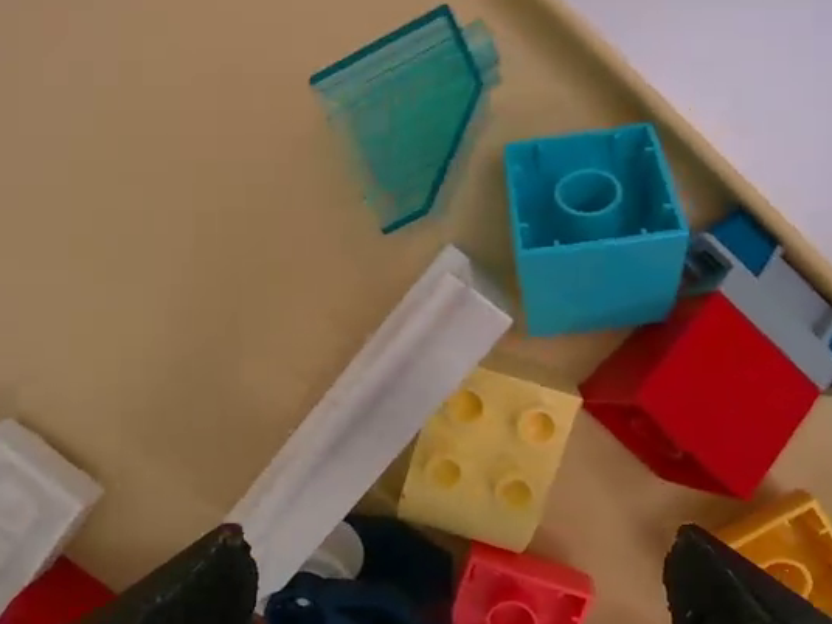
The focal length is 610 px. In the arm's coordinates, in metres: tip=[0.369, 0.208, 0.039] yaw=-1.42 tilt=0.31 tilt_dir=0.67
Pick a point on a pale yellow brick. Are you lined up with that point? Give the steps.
Pale yellow brick: at (489, 457)
Going straight down, the gripper lands at: (486, 458)
Error right in the picture ~ 0.000 m
Error up in the picture ~ 0.000 m
Picture right, in the arm's axes = (cos(yaw), sin(yaw)) = (cos(-1.42), sin(-1.42)) = (0.150, -0.989)
Picture up, in the arm's axes = (-sin(yaw), cos(yaw)) = (0.989, 0.150)
Move = error right * picture right + error up * picture up = 0.000 * (0.150, -0.989) + 0.000 * (0.989, 0.150) = (0.000, 0.000) m
Target = tip + move = (0.369, 0.208) + (0.000, 0.000) = (0.369, 0.208) m
Distance to move = sqrt(0.000**2 + 0.000**2) = 0.000 m
Lined up (within 0.02 m)? 0.000 < 0.02, so yes
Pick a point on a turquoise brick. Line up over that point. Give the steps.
Turquoise brick: at (593, 225)
Going straight down, the gripper lands at: (486, 458)
Error right in the picture ~ 0.022 m
Error up in the picture ~ 0.051 m
Picture right, in the arm's axes = (cos(yaw), sin(yaw)) = (cos(-1.42), sin(-1.42)) = (0.150, -0.989)
Picture up, in the arm's axes = (-sin(yaw), cos(yaw)) = (0.989, 0.150)
Move = error right * picture right + error up * picture up = 0.022 * (0.150, -0.989) + 0.051 * (0.989, 0.150) = (0.054, -0.014) m
Target = tip + move = (0.369, 0.208) + (0.054, -0.014) = (0.423, 0.194) m
Distance to move = sqrt(0.054**2 + (-0.014)**2) = 0.056 m
Lined up before moving (within 0.02 m)? 0.056 >= 0.02, so no
